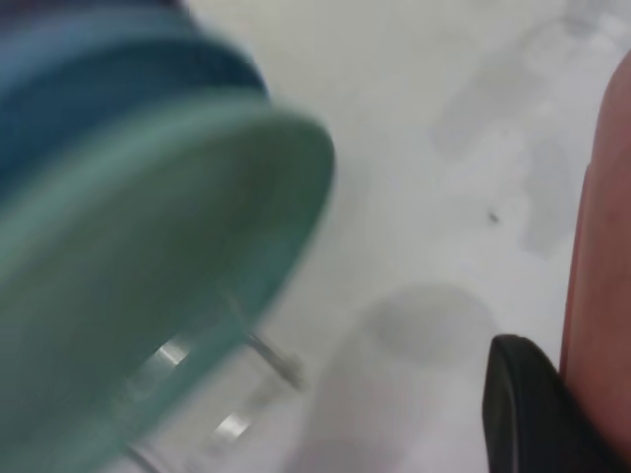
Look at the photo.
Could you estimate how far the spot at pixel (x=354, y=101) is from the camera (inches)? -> 14.2 in
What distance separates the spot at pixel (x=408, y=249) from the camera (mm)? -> 327 mm
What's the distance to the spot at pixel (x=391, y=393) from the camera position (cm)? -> 30.0 cm
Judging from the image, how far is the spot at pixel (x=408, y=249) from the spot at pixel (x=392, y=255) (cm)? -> 0.9 cm
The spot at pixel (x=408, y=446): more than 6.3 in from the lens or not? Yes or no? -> yes
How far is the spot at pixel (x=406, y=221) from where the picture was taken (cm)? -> 33.3 cm
